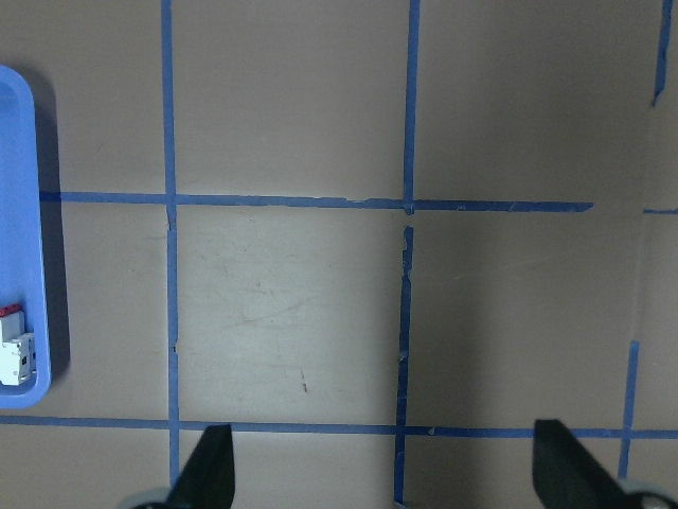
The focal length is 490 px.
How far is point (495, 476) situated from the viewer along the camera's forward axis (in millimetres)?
528

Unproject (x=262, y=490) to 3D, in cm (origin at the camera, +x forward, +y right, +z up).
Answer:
(53.0, -8.6, -25.2)

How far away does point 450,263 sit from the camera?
19.67 inches

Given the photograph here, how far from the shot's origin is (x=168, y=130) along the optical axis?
1.589 feet

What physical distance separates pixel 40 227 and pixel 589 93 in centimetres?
55.5

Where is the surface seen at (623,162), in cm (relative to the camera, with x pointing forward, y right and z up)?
(48.7, 28.0, 9.3)

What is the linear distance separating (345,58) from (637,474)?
0.532 m

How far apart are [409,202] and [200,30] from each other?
0.262 meters

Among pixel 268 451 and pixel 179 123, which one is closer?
pixel 179 123

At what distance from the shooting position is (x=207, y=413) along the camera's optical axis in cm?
52.0

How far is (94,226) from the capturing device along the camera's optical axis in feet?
1.626

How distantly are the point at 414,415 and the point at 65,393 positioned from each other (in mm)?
370

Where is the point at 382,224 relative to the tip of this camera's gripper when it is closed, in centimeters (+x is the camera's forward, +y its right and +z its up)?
(33.5, 2.9, 9.0)

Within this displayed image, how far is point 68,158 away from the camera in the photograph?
0.487m

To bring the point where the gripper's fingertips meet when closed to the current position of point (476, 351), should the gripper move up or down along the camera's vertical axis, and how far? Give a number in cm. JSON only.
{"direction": "down", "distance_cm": 4.1}

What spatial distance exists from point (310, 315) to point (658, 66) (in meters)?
0.421

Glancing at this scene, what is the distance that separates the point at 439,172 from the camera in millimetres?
489

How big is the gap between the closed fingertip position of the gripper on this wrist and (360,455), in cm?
39.6

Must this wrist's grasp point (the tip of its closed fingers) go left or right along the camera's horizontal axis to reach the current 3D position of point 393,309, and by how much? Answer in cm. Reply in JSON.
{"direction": "right", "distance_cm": 4.1}

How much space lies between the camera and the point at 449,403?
51.8 centimetres

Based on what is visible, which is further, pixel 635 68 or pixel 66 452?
pixel 66 452

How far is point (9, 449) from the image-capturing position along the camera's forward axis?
525 millimetres

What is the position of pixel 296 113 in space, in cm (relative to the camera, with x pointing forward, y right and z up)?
(48.2, -4.5, 14.0)

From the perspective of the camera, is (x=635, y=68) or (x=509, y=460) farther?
(x=509, y=460)

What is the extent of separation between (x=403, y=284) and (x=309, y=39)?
25.7 cm
